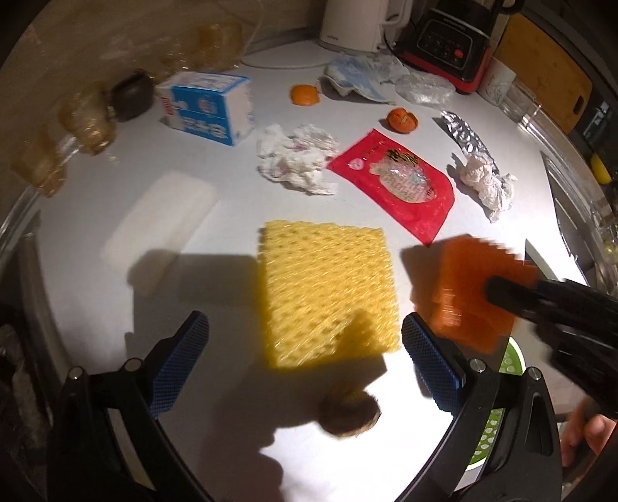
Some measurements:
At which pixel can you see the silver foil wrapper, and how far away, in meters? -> x=462, y=131, 0.253 metres
